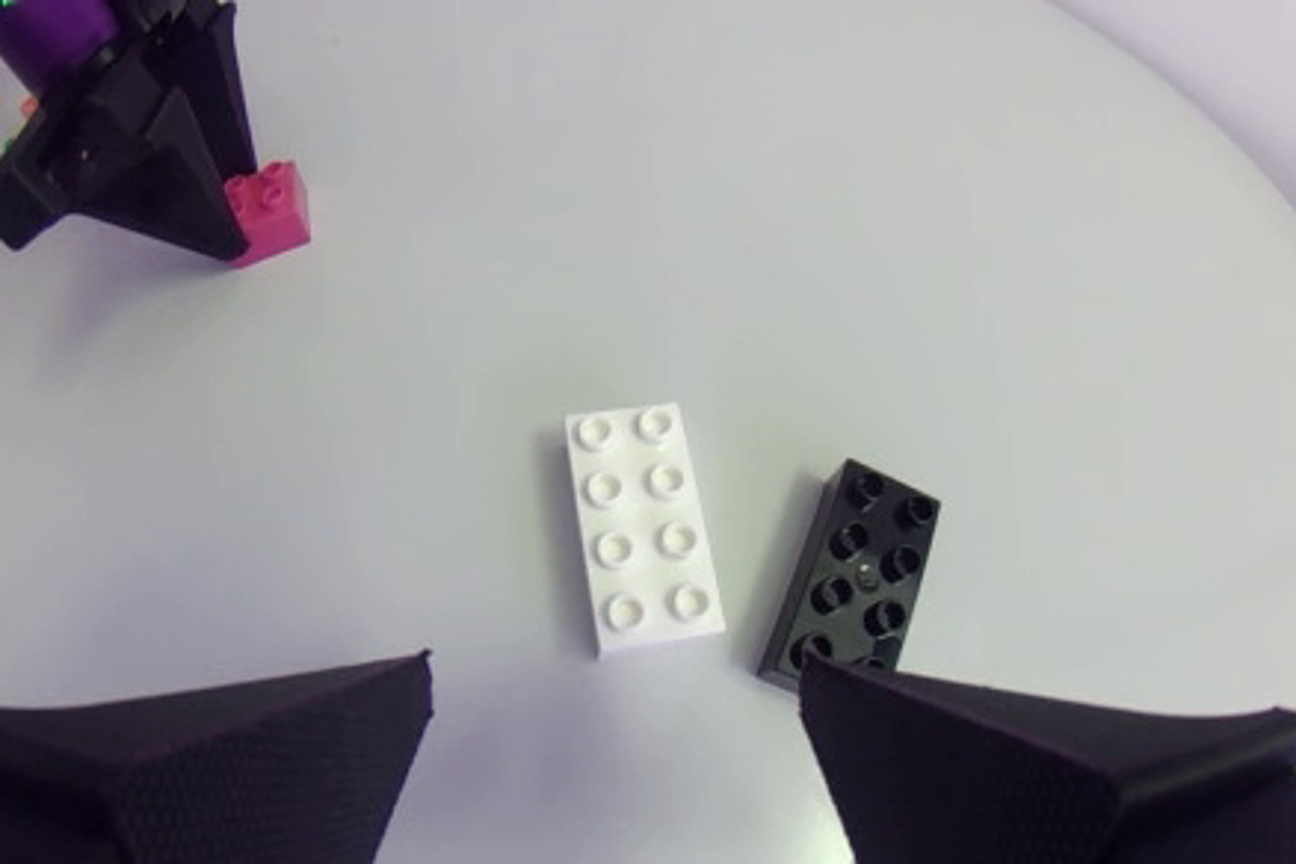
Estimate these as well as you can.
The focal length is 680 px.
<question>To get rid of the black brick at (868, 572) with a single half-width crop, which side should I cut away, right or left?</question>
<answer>right</answer>
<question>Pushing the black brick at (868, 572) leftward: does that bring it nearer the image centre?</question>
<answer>yes</answer>
